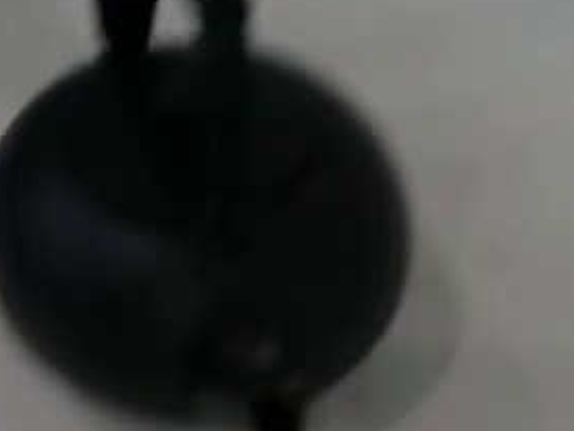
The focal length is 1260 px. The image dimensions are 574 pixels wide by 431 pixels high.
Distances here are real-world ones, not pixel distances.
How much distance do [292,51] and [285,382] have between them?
20.7 cm

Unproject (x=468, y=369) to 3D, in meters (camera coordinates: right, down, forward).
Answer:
(0.059, 0.050, 0.407)

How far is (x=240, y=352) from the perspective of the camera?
0.330 meters

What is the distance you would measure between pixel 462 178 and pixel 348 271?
0.432 ft

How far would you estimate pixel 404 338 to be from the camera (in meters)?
0.416

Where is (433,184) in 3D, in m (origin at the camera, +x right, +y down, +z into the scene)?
(0.054, -0.012, 0.462)

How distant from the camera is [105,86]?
0.356 meters

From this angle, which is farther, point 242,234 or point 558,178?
point 558,178

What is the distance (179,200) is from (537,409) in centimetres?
14.2

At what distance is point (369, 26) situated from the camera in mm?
521

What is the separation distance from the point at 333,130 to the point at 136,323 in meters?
0.079

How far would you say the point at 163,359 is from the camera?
334 mm

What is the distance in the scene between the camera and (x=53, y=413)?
0.395 meters

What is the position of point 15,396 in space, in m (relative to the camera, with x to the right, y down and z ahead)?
(-0.084, 0.057, 0.399)

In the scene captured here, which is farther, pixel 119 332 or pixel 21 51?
pixel 21 51

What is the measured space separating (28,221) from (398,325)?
5.24 inches

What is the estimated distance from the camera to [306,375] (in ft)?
1.106

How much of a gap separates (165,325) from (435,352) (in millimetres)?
114

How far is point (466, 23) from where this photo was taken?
20.56 inches

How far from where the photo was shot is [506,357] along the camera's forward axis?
0.410m

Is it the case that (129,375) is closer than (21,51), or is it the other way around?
(129,375)
